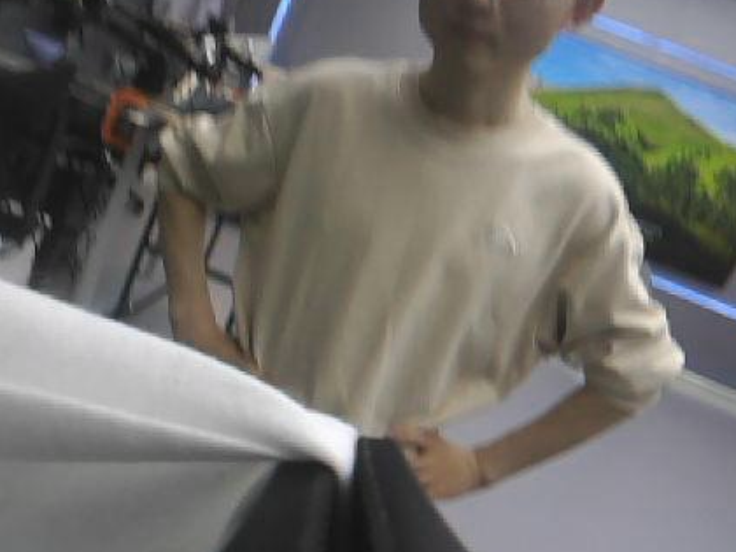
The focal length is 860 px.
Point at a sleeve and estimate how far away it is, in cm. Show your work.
Position in the image: (612, 328)
Opposite edges: (554, 321), (647, 289)
Size in the image = sqrt((647 - 554)^2 + (321 - 289)^2) = 98 px
Real size ≈ 10.9 cm
Depth = focal length * real size / size in the image = 860 * 10.9 / 98 = 95.7 cm
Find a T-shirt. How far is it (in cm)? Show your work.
Position in the image: (426, 254)
Opposite edges: (245, 343), (612, 172)
Size in the image = sqrt((612 - 245)^2 + (343 - 172)^2) = 405 px
Real size ≈ 47.7 cm
Depth = focal length * real size / size in the image = 860 * 47.7 / 405 = 101.3 cm
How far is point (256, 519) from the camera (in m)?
0.094
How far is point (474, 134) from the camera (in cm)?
94.8
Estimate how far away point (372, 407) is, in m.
1.004
